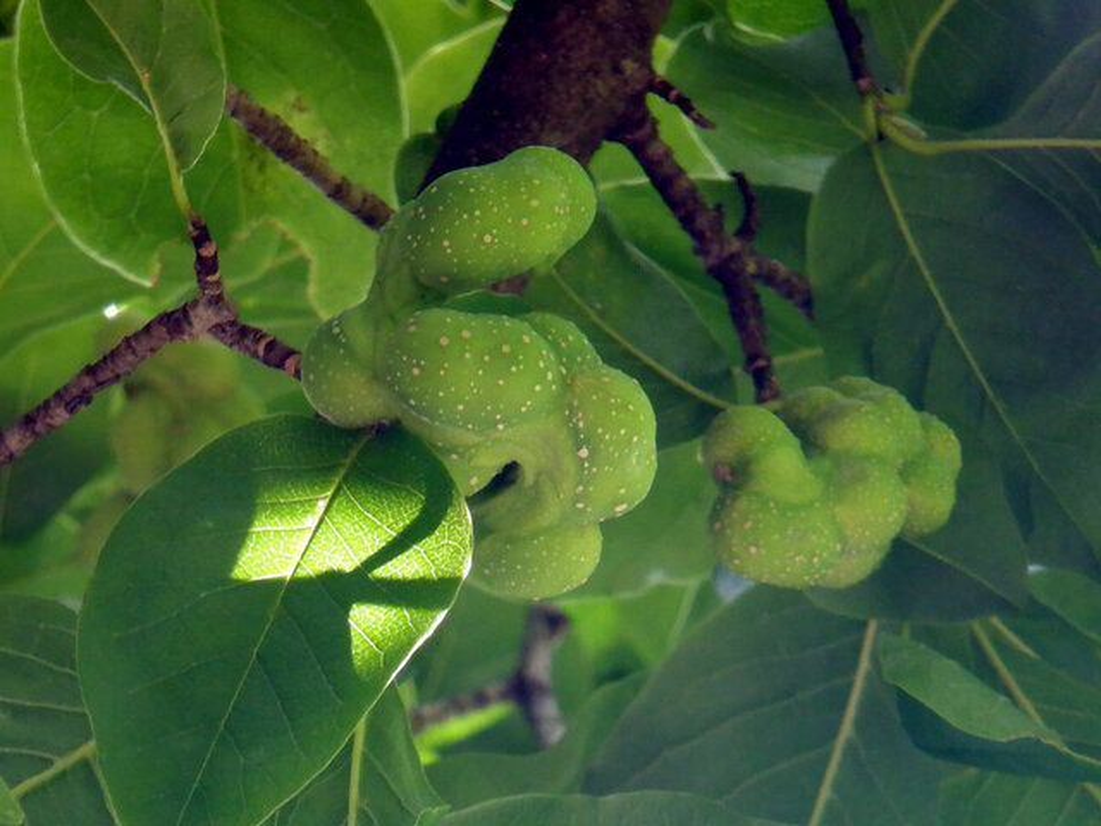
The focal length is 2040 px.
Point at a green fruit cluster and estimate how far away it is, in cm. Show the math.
Location: (492, 370)
Edges: (430, 188), (572, 587)
Apparent span = sqrt((572 - 430)^2 + (587 - 188)^2) = 424 px
Real span ≈ 6.8 cm
Depth = focal length * real span / apparent span = 2040 * 6.8 / 424 = 32.7 cm
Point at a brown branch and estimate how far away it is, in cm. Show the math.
Location: (713, 248)
Edges: (640, 114), (778, 396)
Apparent span = sqrt((778 - 640)^2 + (396 - 114)^2) = 314 px
Real span ≈ 6.0 cm
Depth = focal length * real span / apparent span = 2040 * 6.0 / 314 = 39.0 cm
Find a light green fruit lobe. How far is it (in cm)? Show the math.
Location: (491, 221)
Edges: (382, 260), (590, 184)
Apparent span = sqrt((590 - 382)^2 + (260 - 184)^2) = 221 px
Real span ≈ 3.5 cm
Depth = focal length * real span / apparent span = 2040 * 3.5 / 221 = 32.3 cm
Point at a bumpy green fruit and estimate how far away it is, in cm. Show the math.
Location: (847, 491)
Edges: (714, 513), (959, 446)
Apparent span = sqrt((959 - 714)^2 + (513 - 446)^2) = 254 px
Real span ≈ 4.6 cm
Depth = focal length * real span / apparent span = 2040 * 4.6 / 254 = 36.9 cm
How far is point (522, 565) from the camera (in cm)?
33.9
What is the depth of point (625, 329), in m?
0.393
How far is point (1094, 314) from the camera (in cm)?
39.6
